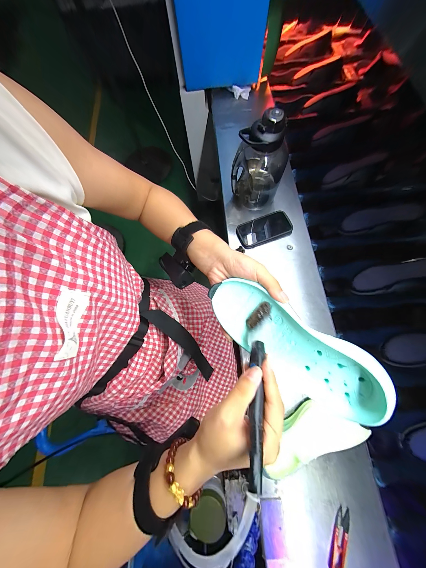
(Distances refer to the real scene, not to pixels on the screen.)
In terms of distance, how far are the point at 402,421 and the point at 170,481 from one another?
56.7 cm

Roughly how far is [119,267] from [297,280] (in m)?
0.434

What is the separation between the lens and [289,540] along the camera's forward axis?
13.54 inches

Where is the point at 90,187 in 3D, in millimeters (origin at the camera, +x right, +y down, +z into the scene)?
(-150, -117, 223)

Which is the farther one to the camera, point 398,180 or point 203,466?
point 398,180

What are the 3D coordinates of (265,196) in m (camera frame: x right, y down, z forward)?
(0.157, -0.261, 0.545)

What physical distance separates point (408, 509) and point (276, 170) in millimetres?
847

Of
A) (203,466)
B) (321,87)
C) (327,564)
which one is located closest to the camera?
(203,466)

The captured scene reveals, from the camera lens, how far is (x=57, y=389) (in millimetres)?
172

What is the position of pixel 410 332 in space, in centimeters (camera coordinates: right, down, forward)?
(50.0, 12.3, 46.2)

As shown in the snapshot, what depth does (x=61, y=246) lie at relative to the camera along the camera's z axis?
6.59 inches

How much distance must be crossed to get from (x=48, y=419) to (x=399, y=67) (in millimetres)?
1441

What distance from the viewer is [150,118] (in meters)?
1.132

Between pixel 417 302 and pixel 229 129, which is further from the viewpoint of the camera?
pixel 229 129

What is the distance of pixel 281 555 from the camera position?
1.115ft

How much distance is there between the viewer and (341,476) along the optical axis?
370mm

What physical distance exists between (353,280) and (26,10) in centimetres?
191.2

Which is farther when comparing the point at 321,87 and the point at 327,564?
the point at 321,87

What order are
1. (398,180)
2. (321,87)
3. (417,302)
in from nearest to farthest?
(417,302)
(398,180)
(321,87)

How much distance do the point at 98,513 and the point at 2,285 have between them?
0.247m

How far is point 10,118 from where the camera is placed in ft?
0.410

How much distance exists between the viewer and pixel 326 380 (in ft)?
0.683

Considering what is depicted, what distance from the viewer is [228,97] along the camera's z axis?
728 mm
